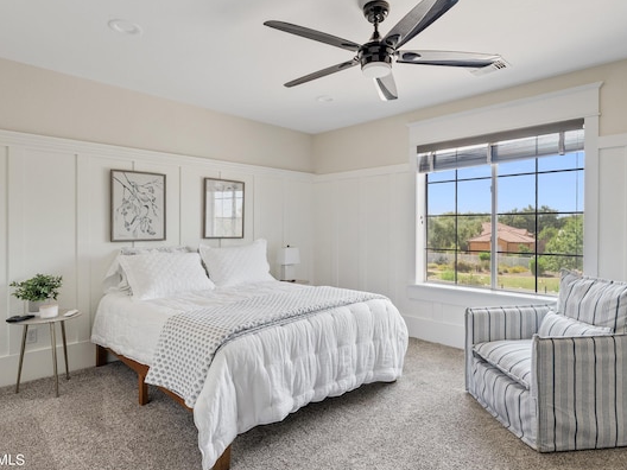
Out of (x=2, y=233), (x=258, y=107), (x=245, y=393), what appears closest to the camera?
(x=245, y=393)

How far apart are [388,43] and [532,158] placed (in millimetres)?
2230

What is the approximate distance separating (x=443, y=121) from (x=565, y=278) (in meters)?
2.05

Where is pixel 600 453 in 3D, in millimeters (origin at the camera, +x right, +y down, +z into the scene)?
(1603, 1222, 2119)

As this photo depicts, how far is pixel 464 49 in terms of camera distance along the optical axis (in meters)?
2.81

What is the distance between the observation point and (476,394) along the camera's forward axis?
109 inches

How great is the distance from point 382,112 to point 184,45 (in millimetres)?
2363

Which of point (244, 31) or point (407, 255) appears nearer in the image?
point (244, 31)

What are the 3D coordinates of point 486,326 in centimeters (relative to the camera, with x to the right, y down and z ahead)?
(128, 68, 282)

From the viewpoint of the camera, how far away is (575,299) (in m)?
2.55

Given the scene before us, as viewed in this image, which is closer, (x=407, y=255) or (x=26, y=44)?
(x=26, y=44)

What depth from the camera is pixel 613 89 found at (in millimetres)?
3046

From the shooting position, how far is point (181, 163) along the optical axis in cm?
405

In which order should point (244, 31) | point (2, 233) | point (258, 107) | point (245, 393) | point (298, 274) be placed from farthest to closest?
point (298, 274) → point (258, 107) → point (2, 233) → point (244, 31) → point (245, 393)

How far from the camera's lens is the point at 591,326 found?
2.33 metres

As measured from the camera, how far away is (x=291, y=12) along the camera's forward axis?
2.36 metres

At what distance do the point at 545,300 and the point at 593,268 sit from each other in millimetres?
472

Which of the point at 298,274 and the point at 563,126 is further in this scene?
the point at 298,274

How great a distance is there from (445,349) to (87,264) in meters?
3.58

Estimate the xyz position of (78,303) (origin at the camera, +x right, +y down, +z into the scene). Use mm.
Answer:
(-2084, 605, 3429)

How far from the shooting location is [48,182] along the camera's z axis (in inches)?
129

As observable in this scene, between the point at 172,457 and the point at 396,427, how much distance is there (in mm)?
1337

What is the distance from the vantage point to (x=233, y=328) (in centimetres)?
219
